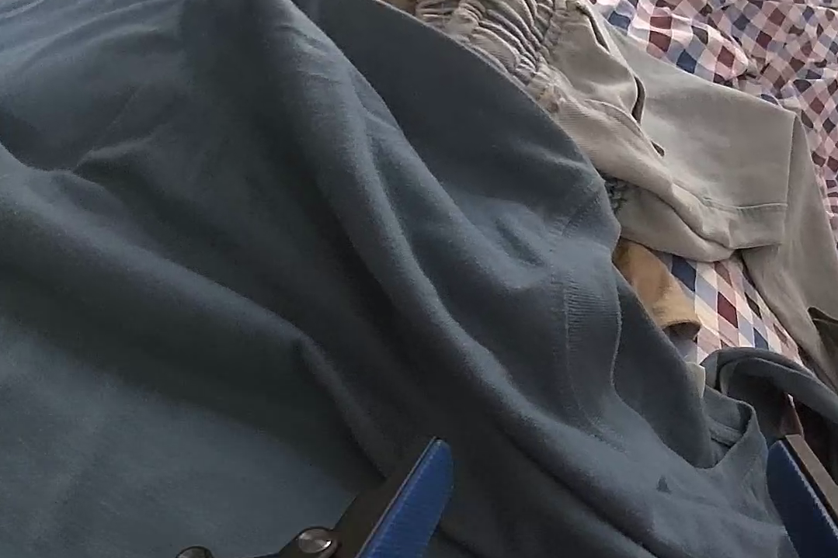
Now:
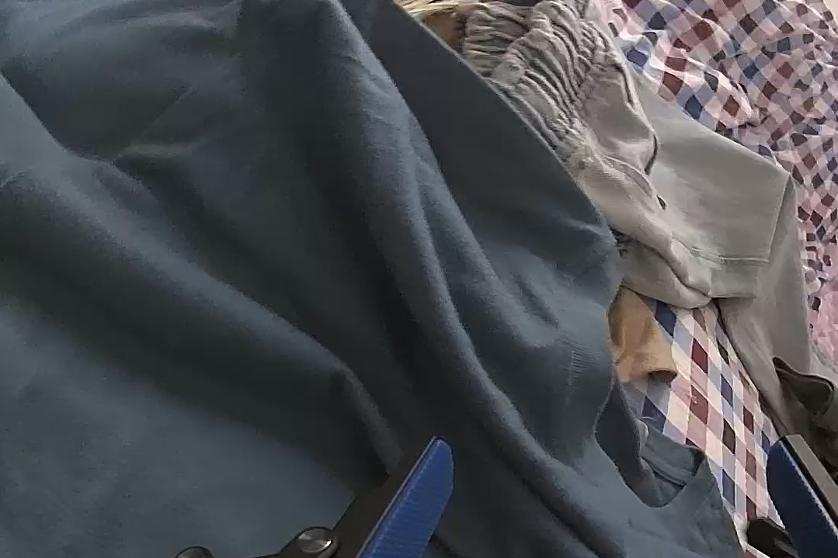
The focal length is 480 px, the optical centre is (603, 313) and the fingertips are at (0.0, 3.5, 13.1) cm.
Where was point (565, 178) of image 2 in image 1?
[536, 115]
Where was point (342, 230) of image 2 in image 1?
[293, 192]
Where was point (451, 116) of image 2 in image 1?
[405, 74]
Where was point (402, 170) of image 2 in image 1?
[345, 120]
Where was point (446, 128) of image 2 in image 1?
[401, 85]
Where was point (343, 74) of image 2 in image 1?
[280, 42]
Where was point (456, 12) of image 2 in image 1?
out of view
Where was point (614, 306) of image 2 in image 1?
[622, 256]
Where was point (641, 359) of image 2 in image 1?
[659, 313]
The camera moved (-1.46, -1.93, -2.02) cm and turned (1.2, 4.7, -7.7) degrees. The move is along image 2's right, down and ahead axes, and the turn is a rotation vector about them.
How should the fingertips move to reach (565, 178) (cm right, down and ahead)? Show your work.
Match in image 1: (536, 115)
Lens distortion: too large to triangulate
Estimated depth ≈ 19.4 cm
Right of the camera ≈ -1.6 cm
Down from the camera ≈ -5.7 cm
From the fingertips = (right, down, depth) - fingertips = (-1.6, -5.7, 19.4) - (0.0, 3.5, 13.1) = (-1.6, -9.2, 6.3) cm
Is that point where the fingertips would close? no
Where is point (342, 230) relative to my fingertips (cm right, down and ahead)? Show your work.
Match in image 1: (293, 192)
Lens distortion: too large to triangulate
Estimated depth ≈ 12.7 cm
Right of the camera ≈ -7.8 cm
Down from the camera ≈ -2.5 cm
From the fingertips = (right, down, depth) - fingertips = (-7.8, -2.5, 12.7) - (0.0, 3.5, 13.1) = (-7.8, -6.0, -0.4) cm
Is that point where the fingertips would close? no
